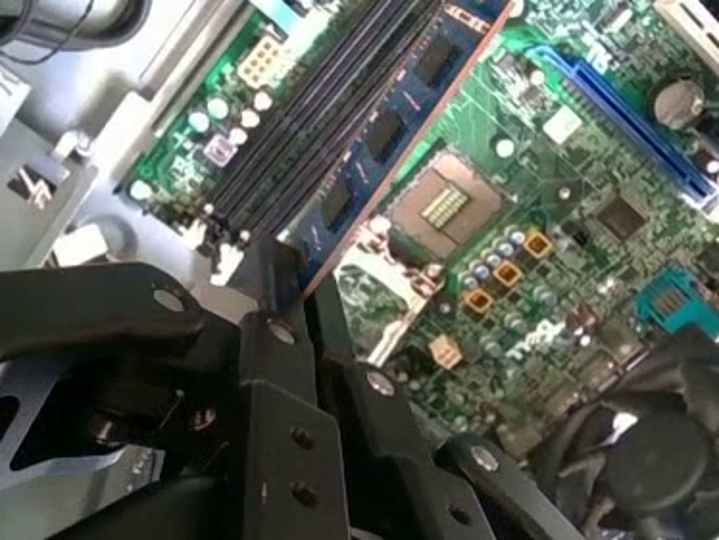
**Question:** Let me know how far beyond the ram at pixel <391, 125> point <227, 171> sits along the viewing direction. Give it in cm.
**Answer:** 18.2 cm.

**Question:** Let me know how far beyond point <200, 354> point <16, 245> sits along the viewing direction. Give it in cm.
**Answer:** 13.3 cm.

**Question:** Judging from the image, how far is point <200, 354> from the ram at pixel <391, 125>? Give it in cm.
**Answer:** 6.1 cm.

